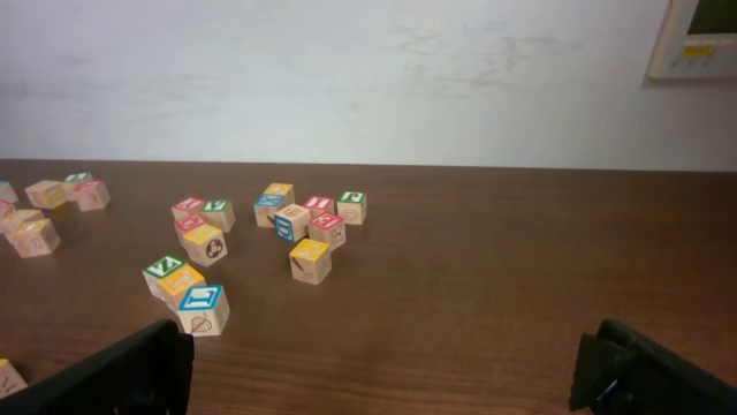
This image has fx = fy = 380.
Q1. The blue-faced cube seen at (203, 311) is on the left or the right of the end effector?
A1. left

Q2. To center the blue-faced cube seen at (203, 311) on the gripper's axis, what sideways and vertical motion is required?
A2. left 5.2 in, then down 5.2 in

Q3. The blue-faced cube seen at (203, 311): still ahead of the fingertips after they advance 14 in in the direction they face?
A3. no

